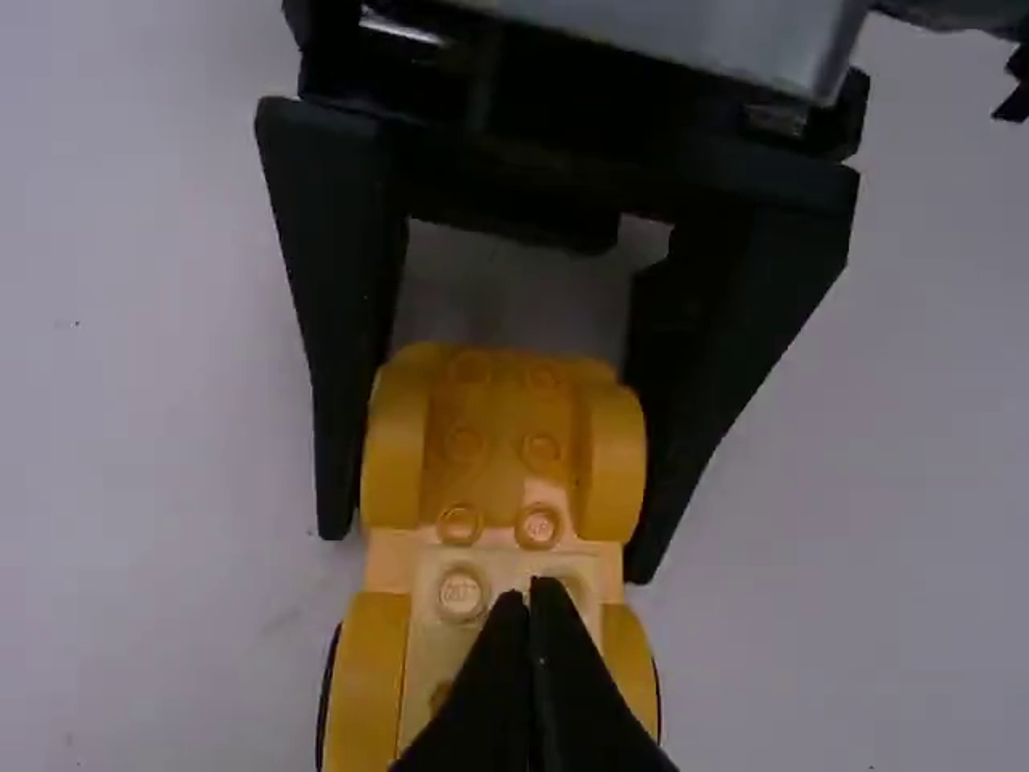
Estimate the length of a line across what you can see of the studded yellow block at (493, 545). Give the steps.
Actual size ≈ 4.7 cm
Edge pixels: (368, 550), (625, 540)
Size in the image = √((625 − 368)² + (550 − 540)²) = 257 px
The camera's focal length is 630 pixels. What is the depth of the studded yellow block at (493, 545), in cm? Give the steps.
Depth = focal length × actual size ÷ size in the image = 630 × 4.7 ÷ 257 = 11.5 cm
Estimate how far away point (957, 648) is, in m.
0.15
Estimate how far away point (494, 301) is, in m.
0.17
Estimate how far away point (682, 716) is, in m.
0.14
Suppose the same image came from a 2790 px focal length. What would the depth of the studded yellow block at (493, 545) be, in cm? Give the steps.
Depth = focal length × actual size ÷ size in the image = 2790 × 4.7 ÷ 257 = 51.0 cm
